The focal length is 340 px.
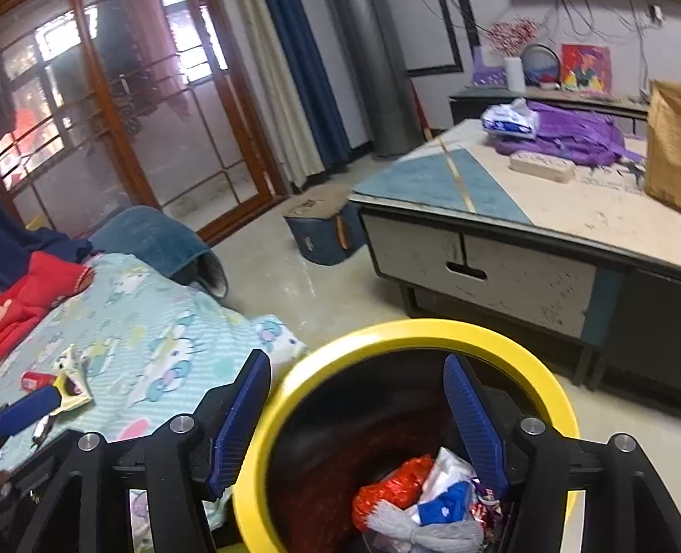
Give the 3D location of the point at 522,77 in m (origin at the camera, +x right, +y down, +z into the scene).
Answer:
(0.953, -1.059, 1.388)

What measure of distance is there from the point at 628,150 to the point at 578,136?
5.64 inches

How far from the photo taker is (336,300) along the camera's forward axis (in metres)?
1.219

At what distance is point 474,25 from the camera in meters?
1.546

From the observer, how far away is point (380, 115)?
2109 mm

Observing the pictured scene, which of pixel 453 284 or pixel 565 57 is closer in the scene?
pixel 453 284

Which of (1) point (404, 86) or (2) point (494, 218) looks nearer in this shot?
(2) point (494, 218)

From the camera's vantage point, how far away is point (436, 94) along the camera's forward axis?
6.836ft

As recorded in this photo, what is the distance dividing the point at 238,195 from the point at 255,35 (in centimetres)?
106.1

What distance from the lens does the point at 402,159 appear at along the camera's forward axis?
94.5cm

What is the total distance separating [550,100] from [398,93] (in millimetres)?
1073

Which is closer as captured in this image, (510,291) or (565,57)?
(510,291)

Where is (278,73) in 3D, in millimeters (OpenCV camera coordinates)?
(-381, -1204, 1744)

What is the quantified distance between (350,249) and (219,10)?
172.6 centimetres

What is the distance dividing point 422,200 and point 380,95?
5.463ft

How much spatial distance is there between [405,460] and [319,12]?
2.529 meters

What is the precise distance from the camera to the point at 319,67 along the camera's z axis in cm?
187.7

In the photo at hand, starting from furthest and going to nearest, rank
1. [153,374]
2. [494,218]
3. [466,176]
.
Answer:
[466,176]
[494,218]
[153,374]

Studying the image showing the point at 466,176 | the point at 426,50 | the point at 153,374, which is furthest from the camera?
the point at 426,50

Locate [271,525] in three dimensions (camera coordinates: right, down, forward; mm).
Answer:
(-56, 192, 207)

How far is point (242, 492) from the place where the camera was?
22.2 centimetres

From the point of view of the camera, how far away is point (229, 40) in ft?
5.447

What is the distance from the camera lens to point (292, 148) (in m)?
2.001
